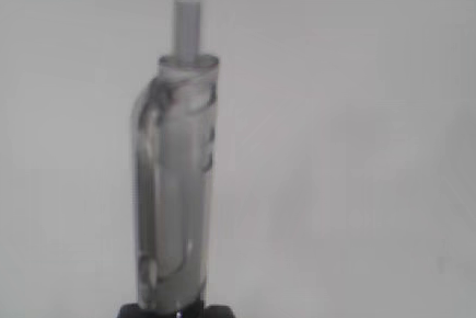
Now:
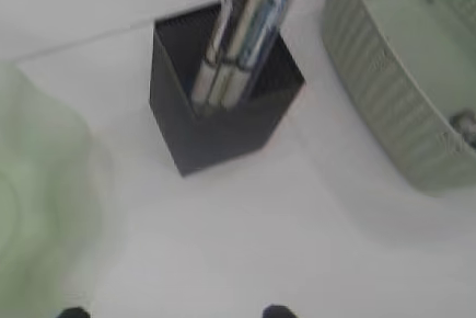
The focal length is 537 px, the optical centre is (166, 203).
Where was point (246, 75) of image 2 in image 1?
out of view
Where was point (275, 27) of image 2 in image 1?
out of view
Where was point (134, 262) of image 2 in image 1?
[15, 14]
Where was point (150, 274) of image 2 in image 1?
[41, 30]
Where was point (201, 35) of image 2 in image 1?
out of view
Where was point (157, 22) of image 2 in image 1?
out of view
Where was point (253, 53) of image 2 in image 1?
out of view
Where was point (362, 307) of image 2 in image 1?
[372, 54]
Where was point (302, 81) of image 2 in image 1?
out of view
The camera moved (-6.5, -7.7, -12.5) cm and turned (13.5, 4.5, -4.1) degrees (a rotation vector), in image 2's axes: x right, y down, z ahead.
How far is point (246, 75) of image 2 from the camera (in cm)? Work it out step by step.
Same point in image 1: out of view, so can't triangulate
Depth ≈ 34.8 cm
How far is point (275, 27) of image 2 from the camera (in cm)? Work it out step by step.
Same point in image 1: out of view, so can't triangulate
Depth ≈ 32.7 cm
